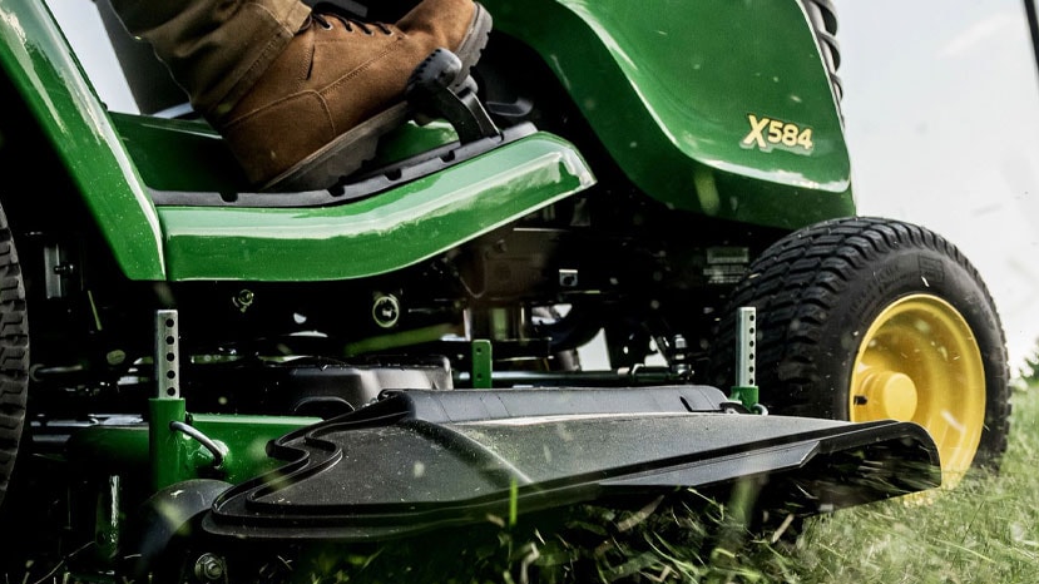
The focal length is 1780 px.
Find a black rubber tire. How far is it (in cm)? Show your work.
Position in the image: (845, 307)
Endpoints: (730, 307), (999, 325)
Size in the image = sqrt((999 - 730)**2 + (325 - 307)**2) = 270 px
Real size ~ 38.1 cm
Depth = focal length * real size / size in the image = 1780 * 38.1 / 270 = 251.2 cm
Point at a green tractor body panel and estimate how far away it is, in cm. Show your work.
Position in the image: (374, 221)
Endpoints: (171, 267), (589, 174)
Size in the image = sqrt((589 - 171)**2 + (267 - 174)**2) = 428 px
Real size ~ 51.8 cm
Depth = focal length * real size / size in the image = 1780 * 51.8 / 428 = 215.4 cm
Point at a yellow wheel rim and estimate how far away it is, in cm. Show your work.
Position in the image: (924, 376)
Endpoints: (889, 306), (968, 468)
Size in the image = sqrt((968 - 889)**2 + (468 - 306)**2) = 180 px
Real size ~ 27.5 cm
Depth = focal length * real size / size in the image = 1780 * 27.5 / 180 = 271.9 cm
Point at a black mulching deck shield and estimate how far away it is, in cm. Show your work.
Position in the image: (554, 459)
Endpoints: (214, 505), (929, 444)
Size in the image = sqrt((929 - 214)**2 + (505 - 444)**2) = 718 px
Real size ~ 75.2 cm
Depth = focal length * real size / size in the image = 1780 * 75.2 / 718 = 186.4 cm
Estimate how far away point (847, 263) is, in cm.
249.4
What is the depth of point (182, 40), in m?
2.098
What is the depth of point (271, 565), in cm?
179.5
